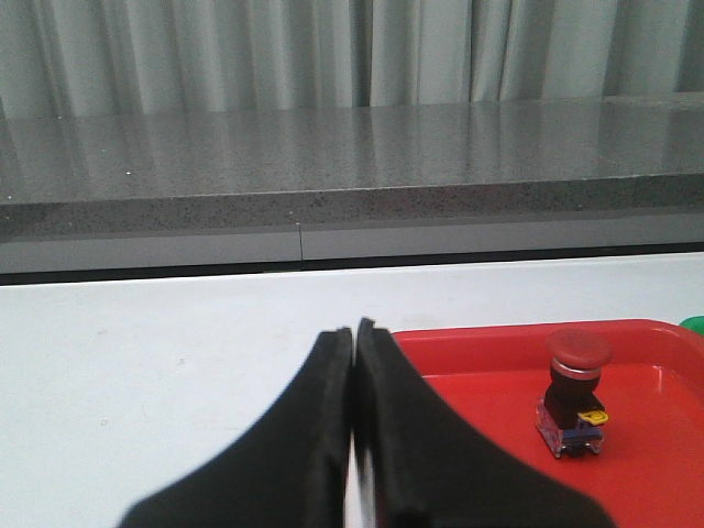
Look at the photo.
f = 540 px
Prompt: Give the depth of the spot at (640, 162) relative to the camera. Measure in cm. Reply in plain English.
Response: Seen from the camera, the spot at (640, 162) lies at a depth of 67.3 cm.

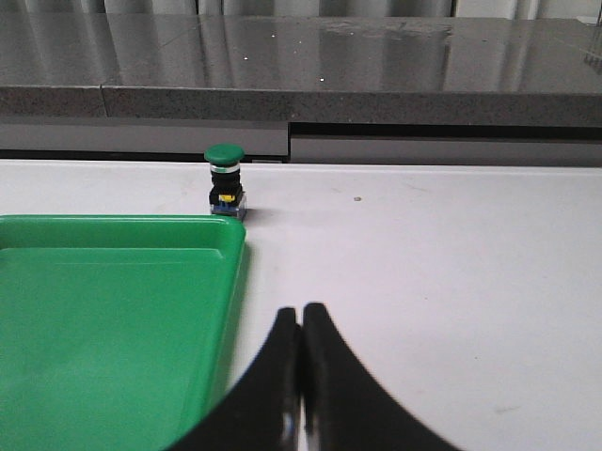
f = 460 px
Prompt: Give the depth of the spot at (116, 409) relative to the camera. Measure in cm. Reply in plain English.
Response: Seen from the camera, the spot at (116, 409) lies at a depth of 28.7 cm.

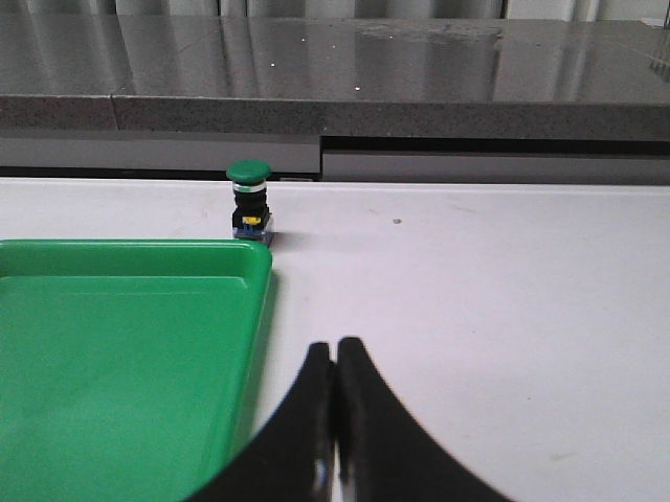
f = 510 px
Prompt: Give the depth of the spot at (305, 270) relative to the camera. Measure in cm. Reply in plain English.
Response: Seen from the camera, the spot at (305, 270) lies at a depth of 44.5 cm.

